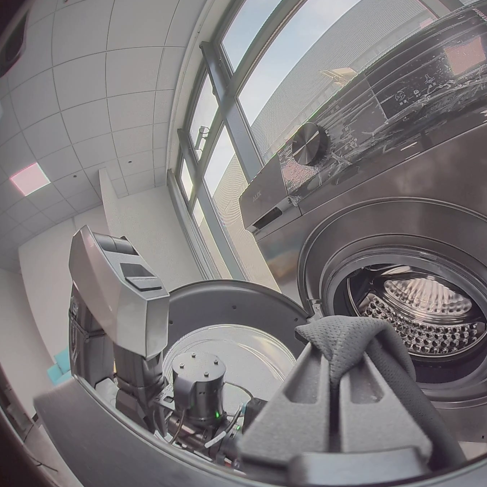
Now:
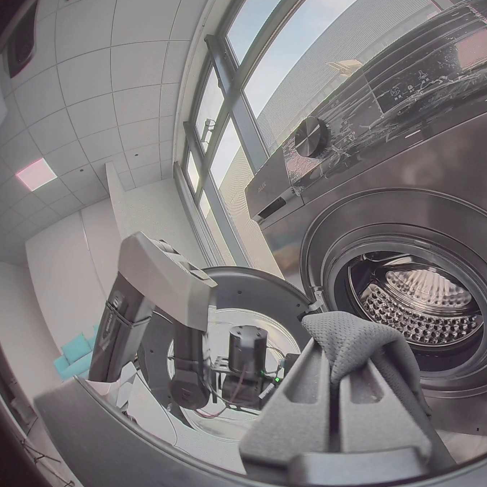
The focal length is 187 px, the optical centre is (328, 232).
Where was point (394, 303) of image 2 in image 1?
[393, 312]
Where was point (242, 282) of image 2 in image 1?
[237, 297]
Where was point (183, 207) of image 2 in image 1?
[177, 216]
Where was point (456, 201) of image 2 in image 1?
[463, 211]
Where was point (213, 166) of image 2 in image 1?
[207, 174]
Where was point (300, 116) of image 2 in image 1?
[294, 124]
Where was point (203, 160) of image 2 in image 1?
[197, 168]
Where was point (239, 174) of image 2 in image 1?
[233, 182]
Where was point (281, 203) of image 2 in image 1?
[277, 213]
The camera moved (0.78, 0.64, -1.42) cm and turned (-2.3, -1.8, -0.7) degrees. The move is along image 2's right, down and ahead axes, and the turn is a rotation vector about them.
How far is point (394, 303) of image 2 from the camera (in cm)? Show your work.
Same point in image 1: (393, 312)
Lens distortion: too large to triangulate
Depth ≈ 50.3 cm
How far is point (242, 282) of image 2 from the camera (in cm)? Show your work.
Same point in image 1: (237, 297)
Lens distortion: too large to triangulate
Depth ≈ 35.7 cm
